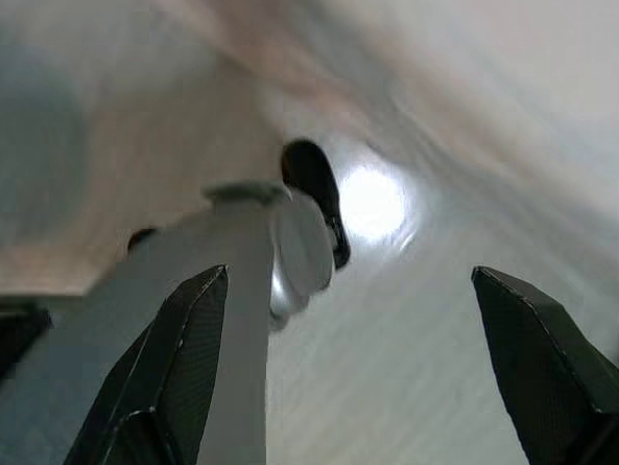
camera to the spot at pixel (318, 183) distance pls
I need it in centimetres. 56.9
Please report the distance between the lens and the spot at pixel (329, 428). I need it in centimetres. 67.4
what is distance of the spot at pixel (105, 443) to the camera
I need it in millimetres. 64
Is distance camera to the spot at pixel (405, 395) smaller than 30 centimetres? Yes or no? No
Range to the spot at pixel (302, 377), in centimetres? 65.8
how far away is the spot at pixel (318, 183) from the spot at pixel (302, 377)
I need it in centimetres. 30.4
